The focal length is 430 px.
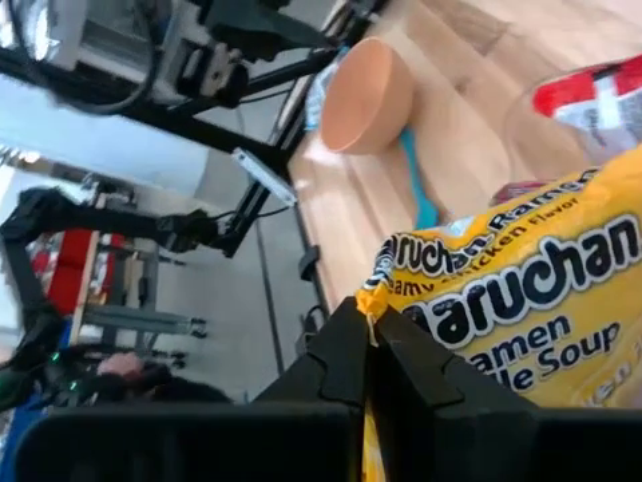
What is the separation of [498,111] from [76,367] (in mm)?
641

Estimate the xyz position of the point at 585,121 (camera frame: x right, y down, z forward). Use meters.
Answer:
(0.142, -0.064, 0.230)

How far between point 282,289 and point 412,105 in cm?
222.2

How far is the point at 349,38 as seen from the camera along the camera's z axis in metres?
0.715

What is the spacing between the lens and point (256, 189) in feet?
3.045

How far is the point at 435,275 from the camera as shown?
0.376ft

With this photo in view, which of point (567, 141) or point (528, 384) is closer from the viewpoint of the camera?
point (528, 384)

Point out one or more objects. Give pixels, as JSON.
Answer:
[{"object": "yellow packet", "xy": [404, 301]}]

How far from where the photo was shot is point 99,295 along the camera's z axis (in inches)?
142.63

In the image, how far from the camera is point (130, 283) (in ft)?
13.069

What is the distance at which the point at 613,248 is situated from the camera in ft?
0.387

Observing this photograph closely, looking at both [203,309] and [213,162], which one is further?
[213,162]

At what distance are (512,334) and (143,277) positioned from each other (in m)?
4.390

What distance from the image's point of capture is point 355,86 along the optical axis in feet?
1.978

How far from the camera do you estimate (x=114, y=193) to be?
4.326 metres

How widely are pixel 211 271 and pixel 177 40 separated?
3.807 metres

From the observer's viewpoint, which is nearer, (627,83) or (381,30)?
(627,83)

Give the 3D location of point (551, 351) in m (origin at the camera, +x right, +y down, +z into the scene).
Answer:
(0.062, 0.030, 0.114)
